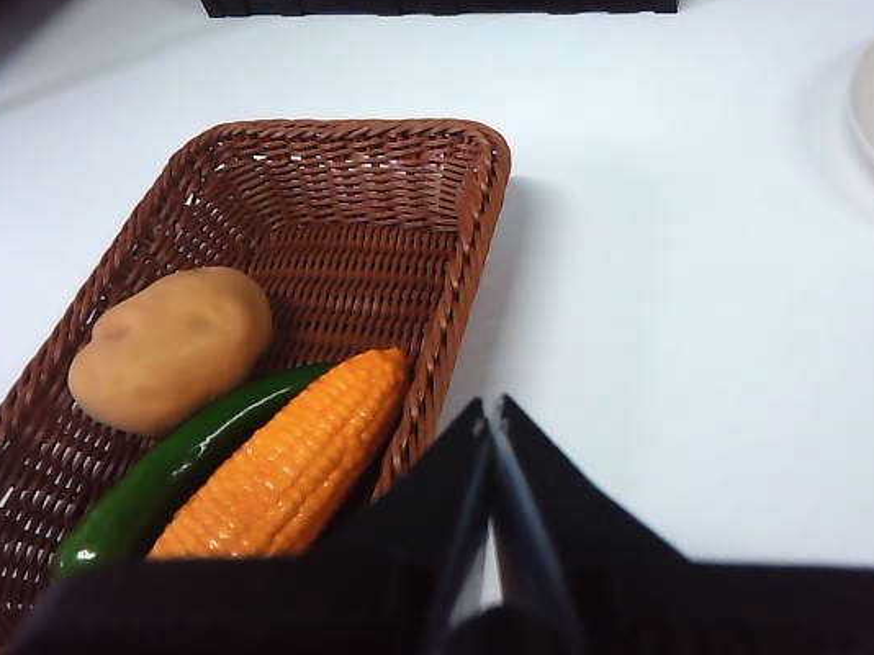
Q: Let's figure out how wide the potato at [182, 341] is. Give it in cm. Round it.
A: I'd estimate 6 centimetres.
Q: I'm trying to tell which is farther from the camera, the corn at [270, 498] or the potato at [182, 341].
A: Looks like the potato.
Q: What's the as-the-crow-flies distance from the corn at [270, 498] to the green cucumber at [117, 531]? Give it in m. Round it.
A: I get 0.06 metres.
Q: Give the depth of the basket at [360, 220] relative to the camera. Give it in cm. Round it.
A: Roughly 43 centimetres from the viewpoint.
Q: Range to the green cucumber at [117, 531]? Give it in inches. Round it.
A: Somewhere near 11 inches.
